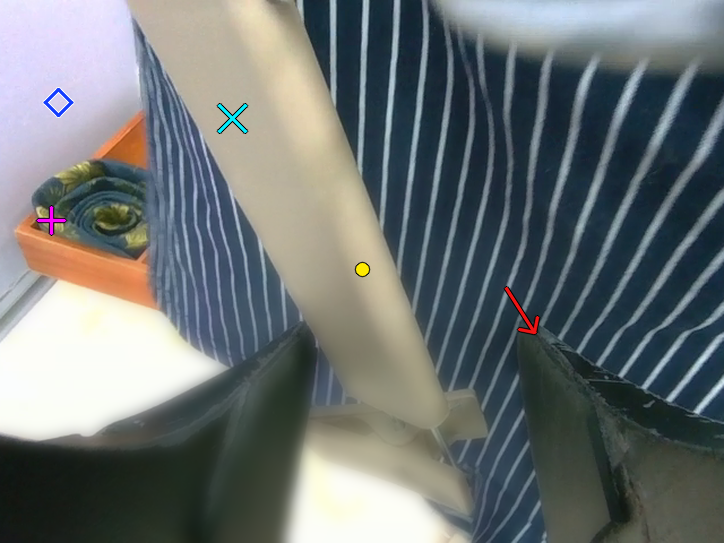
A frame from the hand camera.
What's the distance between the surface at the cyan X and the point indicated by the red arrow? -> Looks like 3.6 inches.
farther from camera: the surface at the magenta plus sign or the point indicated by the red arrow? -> Probably the surface at the magenta plus sign.
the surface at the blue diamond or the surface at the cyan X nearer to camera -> Pretty sure it's the surface at the cyan X.
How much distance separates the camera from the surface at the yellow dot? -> 4.1 inches, roughly.
